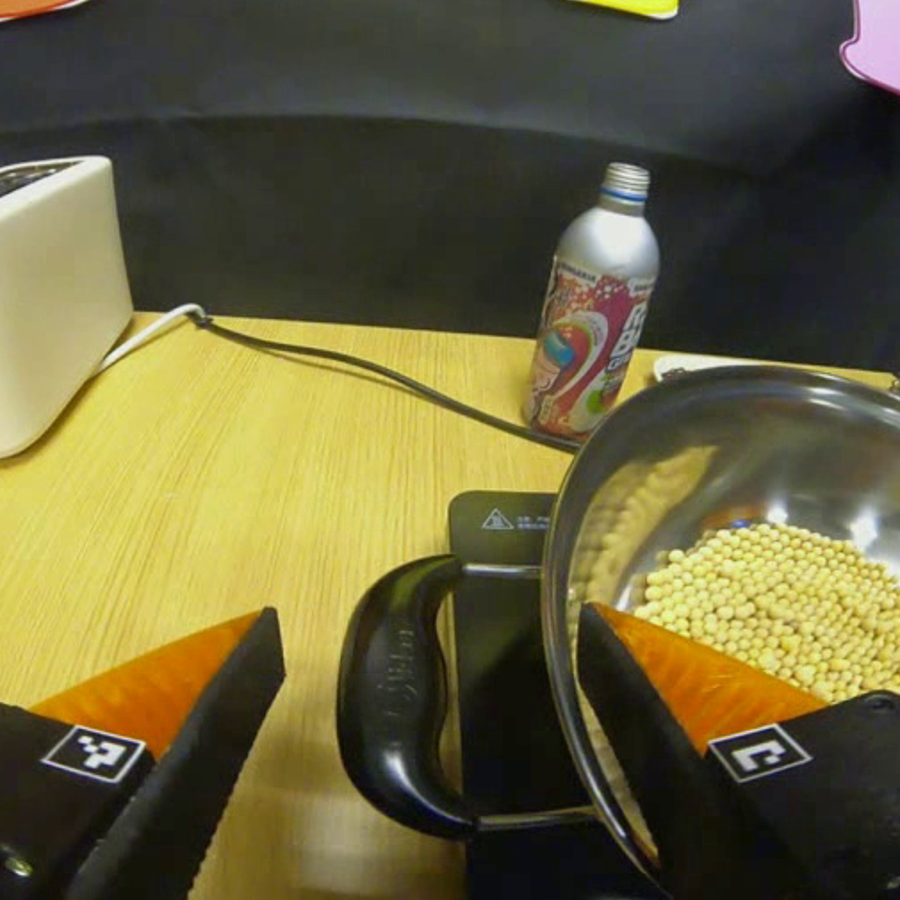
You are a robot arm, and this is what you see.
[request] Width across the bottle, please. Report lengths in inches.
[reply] 2.3 inches
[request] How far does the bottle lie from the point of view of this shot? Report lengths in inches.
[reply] 11.3 inches
